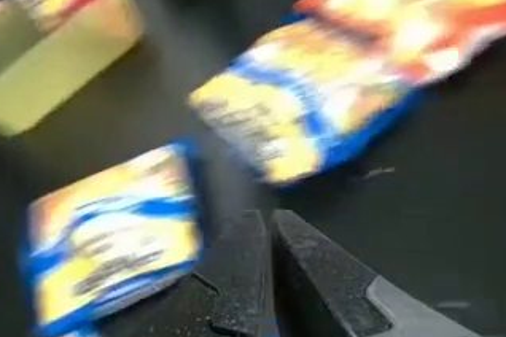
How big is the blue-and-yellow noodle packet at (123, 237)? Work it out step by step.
True size ≈ 12.8 cm
Edge pixels: (31, 276), (195, 207)
Size in the image = √((195 - 31)² + (276 - 207)²) = 178 px
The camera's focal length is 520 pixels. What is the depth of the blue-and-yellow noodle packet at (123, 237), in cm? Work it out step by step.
Distance from the camera = focal length · true size / size in the image = 520 · 12.8 / 178 = 37.4 cm
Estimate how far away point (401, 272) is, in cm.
29.7
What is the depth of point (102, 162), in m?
0.449
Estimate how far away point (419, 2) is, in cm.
34.9
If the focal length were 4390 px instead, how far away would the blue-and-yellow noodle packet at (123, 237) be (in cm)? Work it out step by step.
Distance from the camera = focal length · true size / size in the image = 4390 · 12.8 / 178 = 315.7 cm
